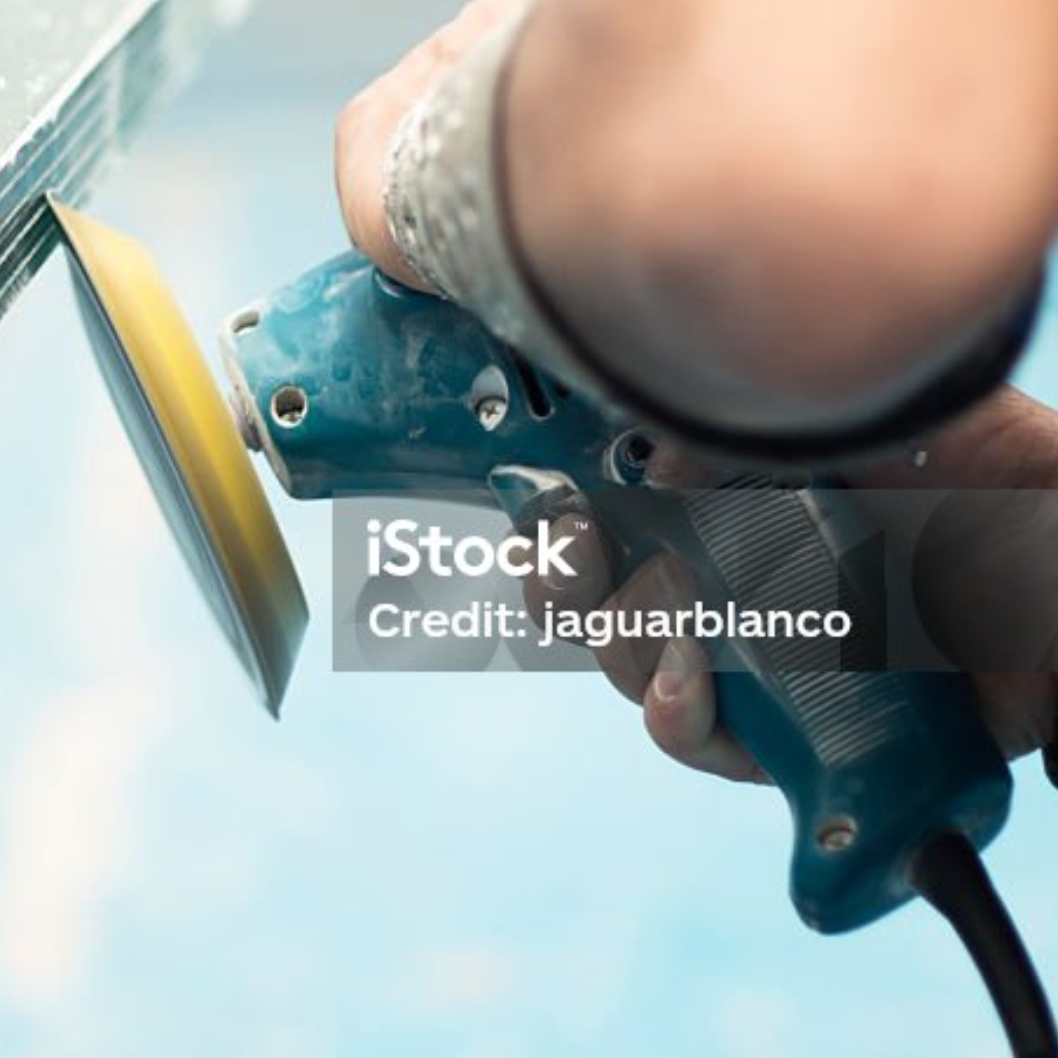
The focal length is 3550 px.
The picture puts the point at (422, 588) at a depth of 109 centimetres.
The distance from the black power cord @ (995, 960) to the yellow polishing pad @ (188, 445) is 29 centimetres.
Relative to the camera, the angle grinder @ (509, 450) is deeper than the point at (782, 179) by 33 centimetres.
Depth comparison of the point at (705, 71) and the point at (567, 457): the farther is the point at (567, 457).
The black power cord is at a depth of 104 centimetres.
The picture puts the yellow polishing pad at a depth of 100 centimetres.
